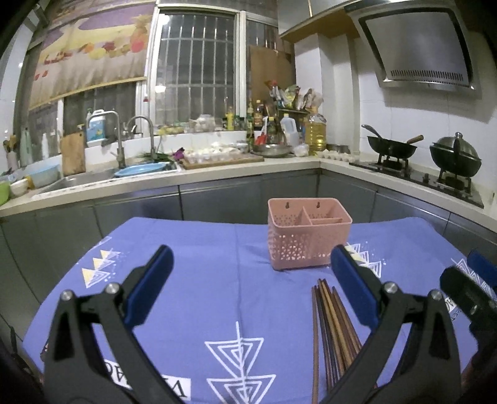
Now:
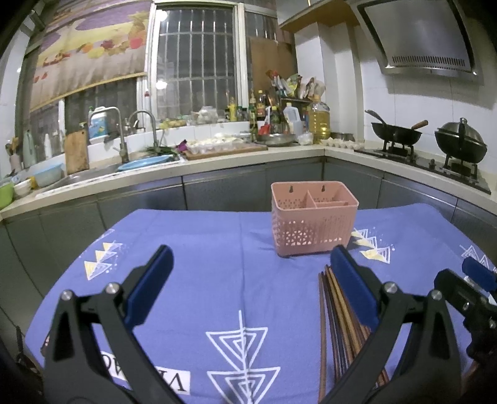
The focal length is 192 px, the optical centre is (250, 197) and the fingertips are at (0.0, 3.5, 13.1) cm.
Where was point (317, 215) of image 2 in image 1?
[311, 232]
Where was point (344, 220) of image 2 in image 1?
[338, 237]
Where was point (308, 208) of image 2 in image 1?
[303, 226]
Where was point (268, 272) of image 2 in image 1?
[263, 285]
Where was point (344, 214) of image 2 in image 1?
[338, 231]
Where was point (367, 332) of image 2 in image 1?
[358, 342]
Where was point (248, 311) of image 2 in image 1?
[245, 322]
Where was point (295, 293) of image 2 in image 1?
[289, 305]
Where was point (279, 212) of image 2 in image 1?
[275, 228]
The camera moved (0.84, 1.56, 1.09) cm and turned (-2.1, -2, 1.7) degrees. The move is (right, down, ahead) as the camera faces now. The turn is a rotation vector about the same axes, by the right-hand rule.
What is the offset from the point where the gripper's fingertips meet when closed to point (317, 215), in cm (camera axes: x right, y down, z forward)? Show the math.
In image 1: (311, 232)
Lens distortion: small
With the camera's turn undone = (311, 232) rotated by (2.1, 2, -1.7) degrees = (319, 223)
Disparity in y = 223 - 215 = 8 px, too small to triangulate
Depth ~ 31.6 cm
Right of the camera ~ 11.5 cm
Down from the camera ~ 3.1 cm
From the fingertips = (right, down, depth) - fingertips = (11.5, 3.1, 31.6) - (0.0, 3.5, 13.1) = (11.5, -0.4, 18.5) cm
Would closing now pinch that exact spot? no
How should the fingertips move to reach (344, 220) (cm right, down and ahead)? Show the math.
In image 1: (338, 237)
Lens distortion: small
With the camera's turn undone = (338, 237) rotated by (2.1, 2, -1.7) degrees = (347, 228)
Disparity in y = 228 - 220 = 8 px, too small to triangulate
Depth ~ 32.3 cm
Right of the camera ~ 17.4 cm
Down from the camera ~ 4.2 cm
From the fingertips = (right, down, depth) - fingertips = (17.4, 4.2, 32.3) - (0.0, 3.5, 13.1) = (17.4, 0.7, 19.2) cm
Would closing now pinch that exact spot? no
